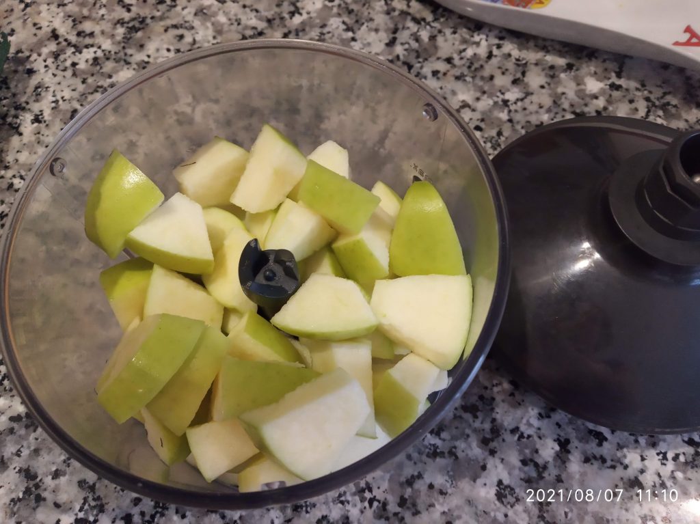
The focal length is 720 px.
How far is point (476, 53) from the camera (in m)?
0.353
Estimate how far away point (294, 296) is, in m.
0.262
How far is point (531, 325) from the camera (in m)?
0.275
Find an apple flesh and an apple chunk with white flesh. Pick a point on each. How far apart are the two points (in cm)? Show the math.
Apple flesh: at (118, 203), depth: about 26.6 cm
Apple chunk with white flesh: at (310, 424), depth: about 23.1 cm
Offset across the image: about 10.4 cm
Depth offset = 26.6 - 23.1 = 3.5 cm
Total distance = sqrt(offset across the image^2 + depth offset^2) = sqrt(10.4^2 + 3.5^2) = 11.0 cm
